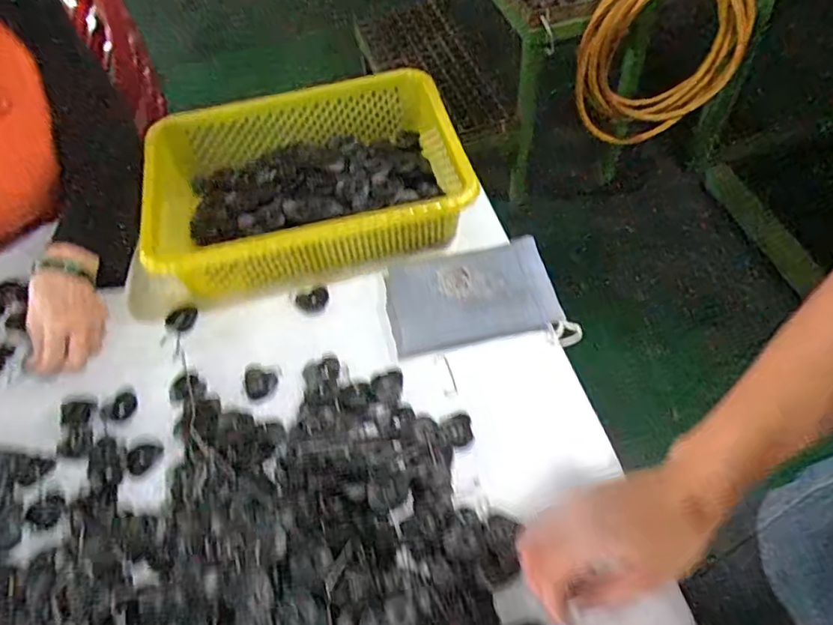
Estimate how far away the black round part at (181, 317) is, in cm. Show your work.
Endpoints: (165, 319), (197, 319)
Real size ≈ 3.5 cm
Apparent size = 197 - 165 = 32 px
Focal length ≈ 590 px
Depth = focal length × real size / apparent size = 590 × 3.5 / 32 = 64.5 cm
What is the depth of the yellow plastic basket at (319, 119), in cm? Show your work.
Endpoints: (138, 242), (476, 176)
Real size ≈ 41.0 cm
Apparent size = √((476 - 138)² + (242 - 176)²) = 344 px
Depth = focal length × real size / apparent size = 590 × 41.0 / 344 = 70.3 cm
